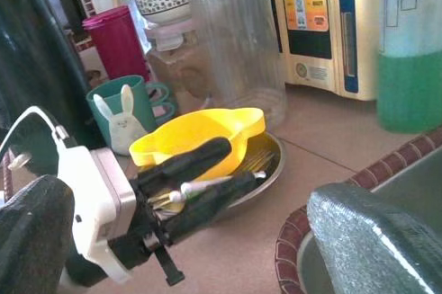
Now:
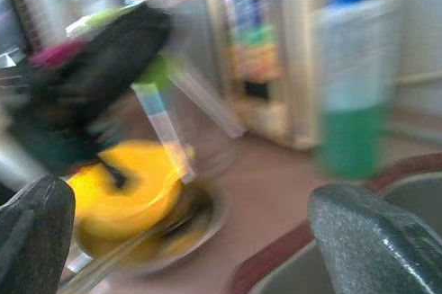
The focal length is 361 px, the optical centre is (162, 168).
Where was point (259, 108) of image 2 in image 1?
[316, 61]
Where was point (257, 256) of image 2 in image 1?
hidden
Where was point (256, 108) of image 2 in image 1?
[312, 61]
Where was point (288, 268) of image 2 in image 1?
hidden
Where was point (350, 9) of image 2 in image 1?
out of view
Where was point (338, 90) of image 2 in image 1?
[404, 36]
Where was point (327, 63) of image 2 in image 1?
[393, 7]
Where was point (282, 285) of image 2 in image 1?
hidden
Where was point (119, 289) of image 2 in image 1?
hidden
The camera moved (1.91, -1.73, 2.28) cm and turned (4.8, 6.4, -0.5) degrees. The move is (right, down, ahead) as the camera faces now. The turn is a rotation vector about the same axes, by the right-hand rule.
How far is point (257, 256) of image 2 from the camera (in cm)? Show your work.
Same point in image 1: hidden, so can't triangulate
Depth by eye ≈ 32.3 cm
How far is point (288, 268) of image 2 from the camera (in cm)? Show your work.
Same point in image 1: hidden, so can't triangulate
Depth by eye ≈ 32.4 cm
